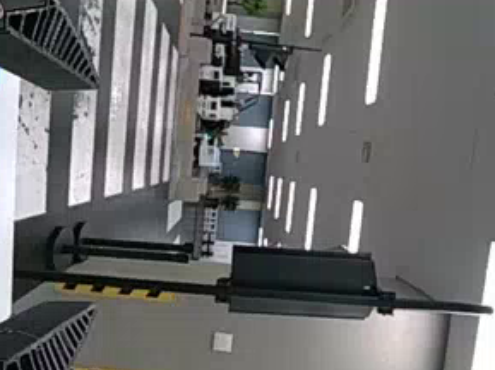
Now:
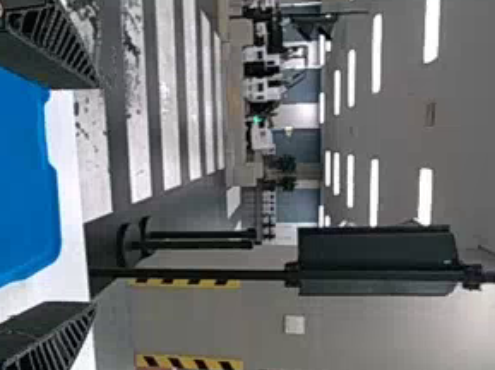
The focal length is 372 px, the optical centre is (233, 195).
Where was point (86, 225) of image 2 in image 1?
[17, 223]
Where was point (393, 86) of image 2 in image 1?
[336, 121]
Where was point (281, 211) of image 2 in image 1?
[222, 230]
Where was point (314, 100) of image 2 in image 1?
[264, 125]
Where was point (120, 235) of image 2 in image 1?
[52, 238]
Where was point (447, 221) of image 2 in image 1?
[370, 249]
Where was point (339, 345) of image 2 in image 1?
[264, 363]
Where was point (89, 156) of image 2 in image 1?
[27, 152]
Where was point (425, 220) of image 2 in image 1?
[353, 247]
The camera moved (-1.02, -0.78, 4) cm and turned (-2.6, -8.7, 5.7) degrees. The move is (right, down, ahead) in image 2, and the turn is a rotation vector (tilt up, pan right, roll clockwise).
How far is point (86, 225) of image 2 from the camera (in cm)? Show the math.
In image 1: (17, 223)
Lens distortion: small
With the camera's turn undone = (17, 223) rotated by (2.6, 8.7, -5.7) degrees = (90, 222)
Parallax in x = 90 - 86 = 4 px, too small to triangulate
Estimated depth ~ 209.0 cm
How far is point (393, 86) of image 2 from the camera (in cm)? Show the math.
In image 1: (336, 121)
Lens distortion: small
With the camera's turn undone = (336, 121) rotated by (2.6, 8.7, -5.7) degrees = (392, 85)
Parallax in x = 392 - 393 = -1 px, too small to triangulate
Estimated depth ~ 554.1 cm
